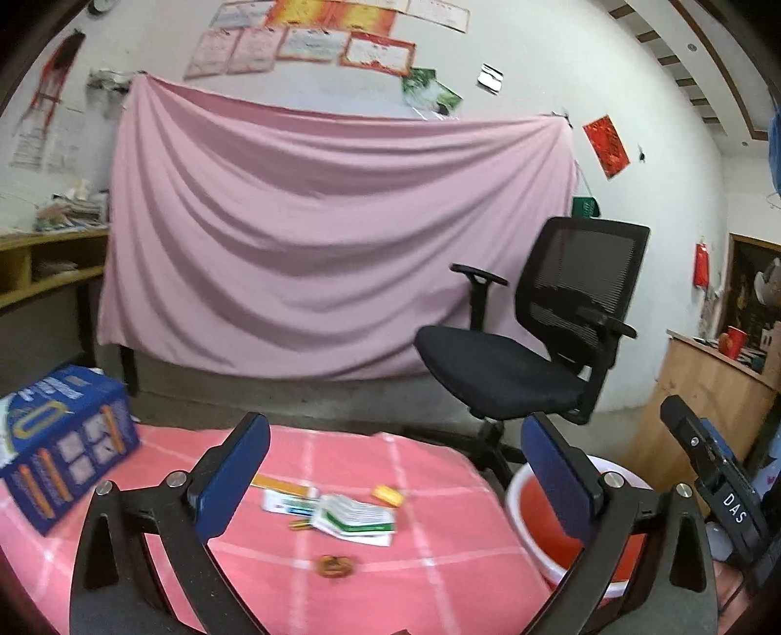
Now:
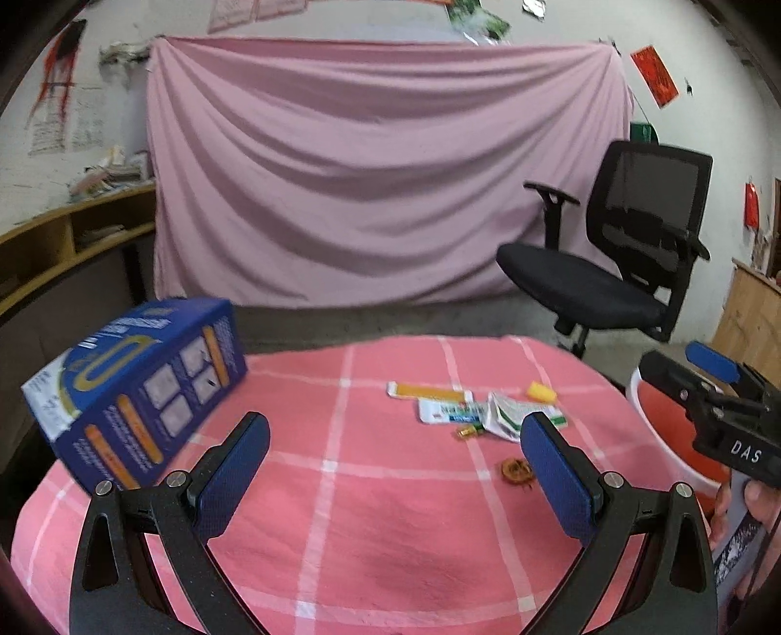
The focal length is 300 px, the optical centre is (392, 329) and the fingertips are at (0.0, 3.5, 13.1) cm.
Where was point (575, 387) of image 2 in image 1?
[432, 490]
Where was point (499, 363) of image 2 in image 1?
[358, 462]
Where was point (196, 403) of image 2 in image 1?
[96, 463]
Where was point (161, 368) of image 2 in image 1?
[70, 433]
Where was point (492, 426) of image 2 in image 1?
[320, 524]
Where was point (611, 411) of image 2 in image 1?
[466, 516]
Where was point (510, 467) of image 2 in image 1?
[326, 562]
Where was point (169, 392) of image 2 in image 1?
[75, 452]
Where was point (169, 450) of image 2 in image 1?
[76, 493]
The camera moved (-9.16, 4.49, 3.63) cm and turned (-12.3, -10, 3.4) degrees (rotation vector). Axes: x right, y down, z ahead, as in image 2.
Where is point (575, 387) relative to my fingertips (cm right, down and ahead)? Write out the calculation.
In image 1: (432, 490)
Lens distortion: too large to triangulate
Depth ≈ 28.0 cm
Right of the camera ≈ 20.0 cm
Down from the camera ≈ 6.4 cm
Offset = (right, down, depth) − fingertips = (20.0, 6.4, 28.0) − (0.0, 3.5, 13.1) = (20.0, 2.9, 14.9) cm
Between the fingers? no
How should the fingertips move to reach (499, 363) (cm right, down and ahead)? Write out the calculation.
In image 1: (358, 462)
Lens distortion: too large to triangulate
Depth ≈ 31.2 cm
Right of the camera ≈ 11.7 cm
Down from the camera ≈ 3.8 cm
Offset = (right, down, depth) − fingertips = (11.7, 3.8, 31.2) − (0.0, 3.5, 13.1) = (11.7, 0.3, 18.1) cm
Between the fingers? no
